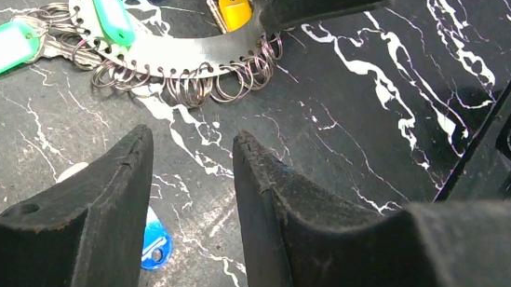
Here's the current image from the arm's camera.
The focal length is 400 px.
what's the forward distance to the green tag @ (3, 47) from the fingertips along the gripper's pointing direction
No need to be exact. Roughly 0.07 metres
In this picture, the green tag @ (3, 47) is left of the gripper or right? Left
